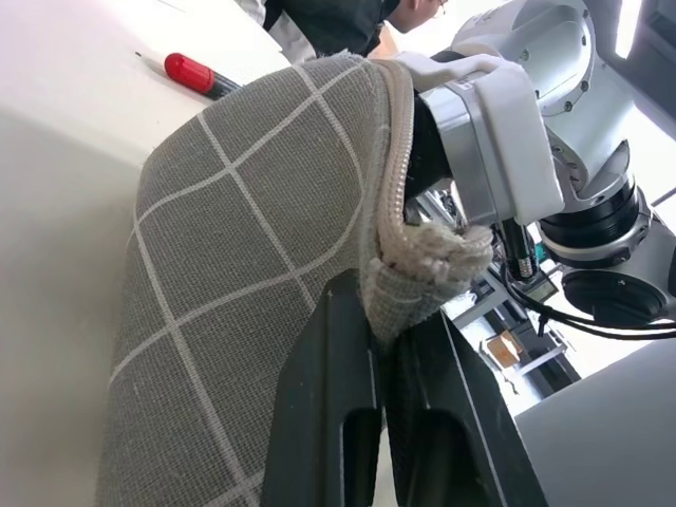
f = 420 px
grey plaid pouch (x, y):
(243,243)
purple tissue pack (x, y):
Not found.
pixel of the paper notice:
No paper notice visible.
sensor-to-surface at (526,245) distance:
0.155 meters.
